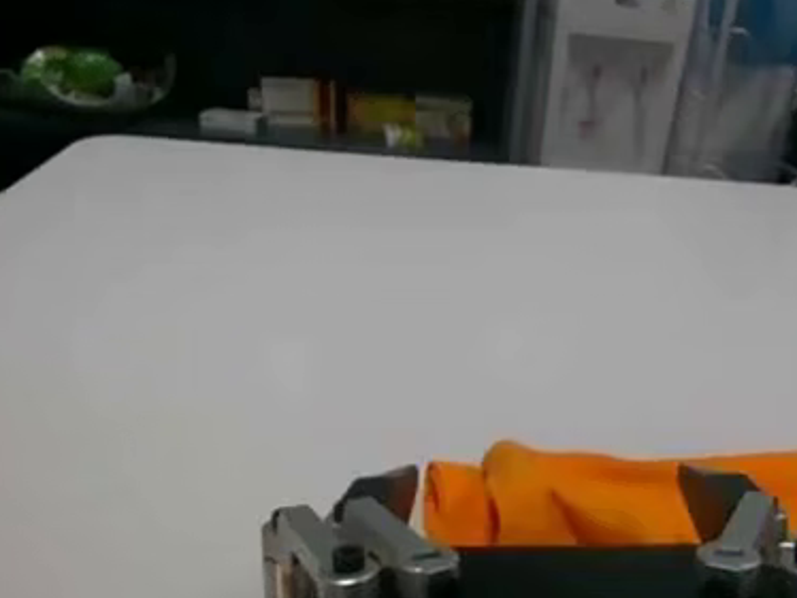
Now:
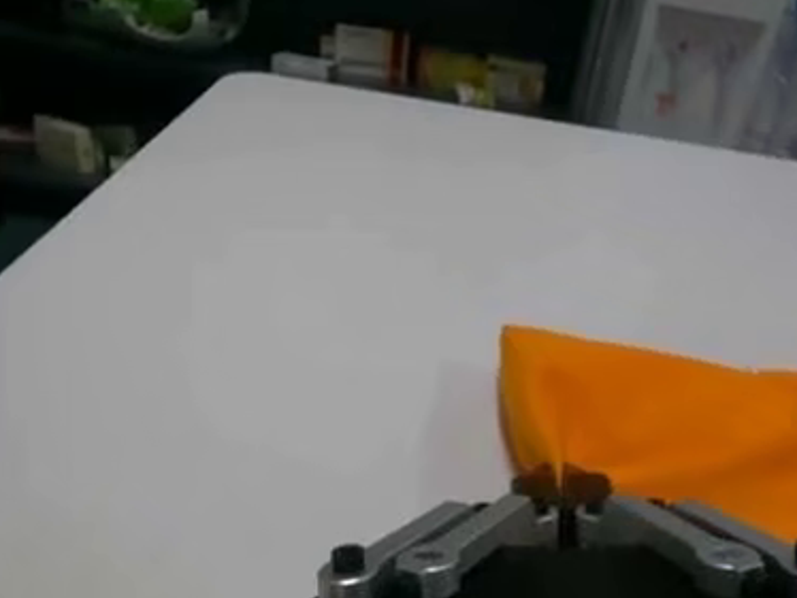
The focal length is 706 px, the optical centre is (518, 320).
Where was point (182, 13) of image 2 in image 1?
[105, 79]
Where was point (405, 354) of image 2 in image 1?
[182, 395]
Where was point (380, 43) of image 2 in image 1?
[306, 92]
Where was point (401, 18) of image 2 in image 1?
[326, 67]
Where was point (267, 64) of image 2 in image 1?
[195, 122]
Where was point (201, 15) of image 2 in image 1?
[124, 79]
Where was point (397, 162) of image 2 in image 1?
[234, 211]
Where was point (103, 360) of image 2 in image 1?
out of view
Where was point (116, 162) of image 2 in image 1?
hidden
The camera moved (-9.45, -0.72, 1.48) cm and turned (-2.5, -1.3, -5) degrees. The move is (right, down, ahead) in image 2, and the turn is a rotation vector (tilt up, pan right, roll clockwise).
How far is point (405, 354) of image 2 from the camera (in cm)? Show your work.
Same point in image 1: (182, 395)
Lens distortion: small
Corrected for the turn = (182, 395) rotated by (2.5, 1.3, 5) degrees = (198, 335)
Disparity in x = 198 - 405 = -207 px
Pixels from centre = 198 - 518 = -320 px
Depth = (focal length * move right - pixels from centre * move ahead) / disparity = (706 * (-9.45) - (-320) * 1.48) / (-207) = (-6671.7 - (-473.6)) / (-207) = -6198.1 / (-207) = 29.9 cm
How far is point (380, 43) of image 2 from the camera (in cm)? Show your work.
Same point in image 1: (306, 92)
Lens distortion: small
Corrected for the turn = (306, 92) rotated by (2.5, 1.3, 5) degrees = (342, 42)
Disparity in x = 342 - 380 = -38 px
Pixels from centre = 342 - 518 = -176 px
Depth = (focal length * move right - pixels from centre * move ahead) / disparity = (706 * (-9.45) - (-176) * 1.48) / (-38) = (-6671.7 - (-260.48)) / (-38) = -6411.22 / (-38) = 168.7 cm
